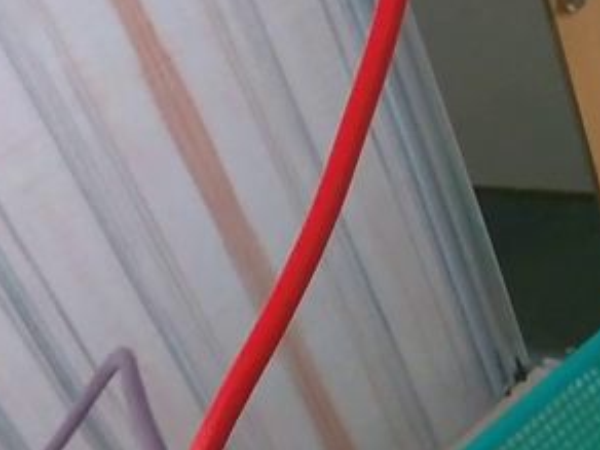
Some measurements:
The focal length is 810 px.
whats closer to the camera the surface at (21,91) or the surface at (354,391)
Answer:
the surface at (21,91)
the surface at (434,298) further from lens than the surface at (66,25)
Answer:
yes
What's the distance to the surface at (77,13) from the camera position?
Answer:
roughly 70.3cm
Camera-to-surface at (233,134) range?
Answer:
roughly 80.5cm
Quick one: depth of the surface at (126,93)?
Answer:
roughly 73.6cm
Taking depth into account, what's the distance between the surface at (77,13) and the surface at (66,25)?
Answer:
roughly 1.4cm
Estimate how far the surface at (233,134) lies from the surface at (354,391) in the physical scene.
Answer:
roughly 32.7cm
